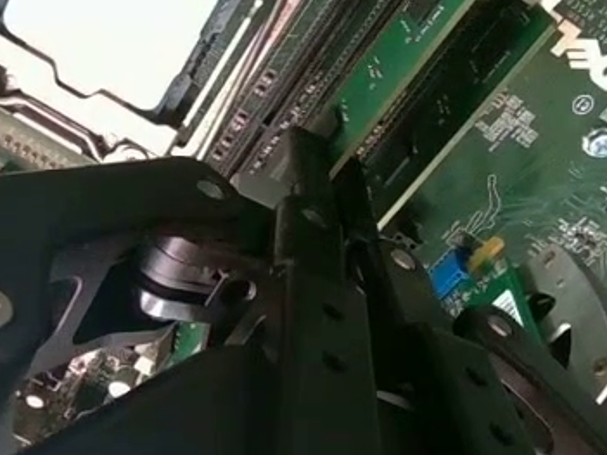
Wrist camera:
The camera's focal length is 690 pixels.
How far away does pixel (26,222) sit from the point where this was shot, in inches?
Pixel (26,222) sits about 3.5 in away.
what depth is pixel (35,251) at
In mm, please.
The camera is 84 mm from pixel (35,251).
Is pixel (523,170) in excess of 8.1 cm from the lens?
Yes.
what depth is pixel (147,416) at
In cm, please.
It's 7.4 cm away.
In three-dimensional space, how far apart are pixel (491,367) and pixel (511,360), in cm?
1.8 cm
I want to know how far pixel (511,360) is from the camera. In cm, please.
Around 11.8 cm.
